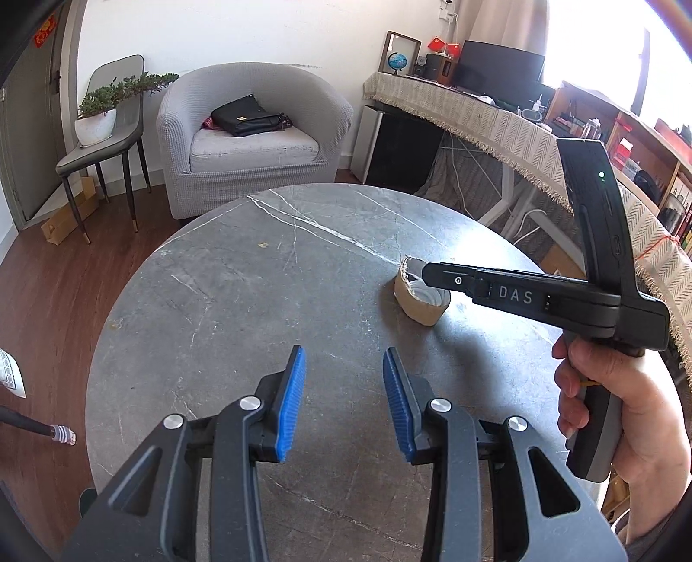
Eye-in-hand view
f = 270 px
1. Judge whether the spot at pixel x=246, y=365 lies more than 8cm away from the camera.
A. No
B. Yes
B
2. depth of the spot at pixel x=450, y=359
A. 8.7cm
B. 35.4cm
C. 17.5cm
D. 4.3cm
C
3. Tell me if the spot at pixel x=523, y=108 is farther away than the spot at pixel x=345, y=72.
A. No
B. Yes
A
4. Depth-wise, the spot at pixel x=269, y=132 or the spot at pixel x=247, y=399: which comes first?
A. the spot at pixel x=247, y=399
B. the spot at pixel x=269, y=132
A
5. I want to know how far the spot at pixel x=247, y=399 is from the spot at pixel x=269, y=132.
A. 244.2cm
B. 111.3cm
B
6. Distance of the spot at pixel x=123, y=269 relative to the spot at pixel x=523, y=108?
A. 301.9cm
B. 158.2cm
B
